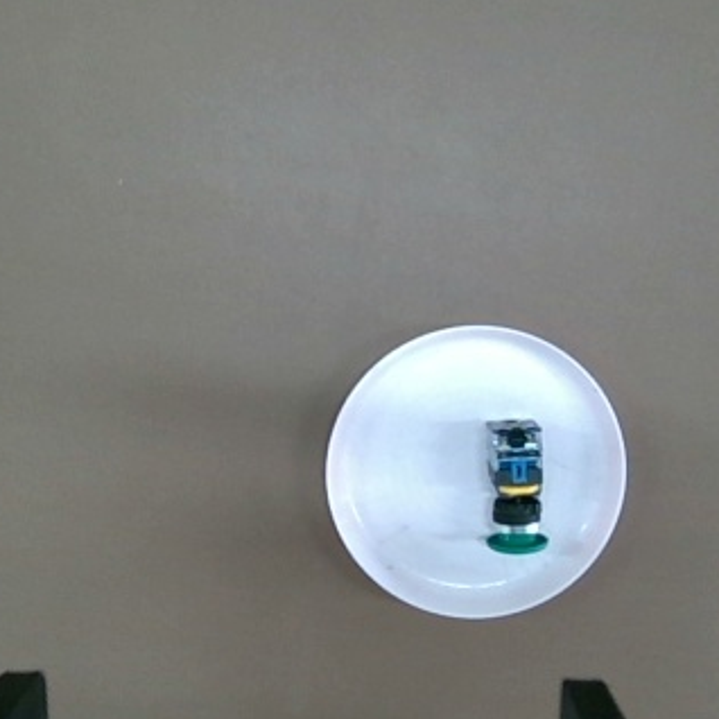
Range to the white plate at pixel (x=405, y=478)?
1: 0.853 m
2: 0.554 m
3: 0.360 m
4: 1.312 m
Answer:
2
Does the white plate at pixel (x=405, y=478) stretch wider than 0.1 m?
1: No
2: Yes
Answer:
2
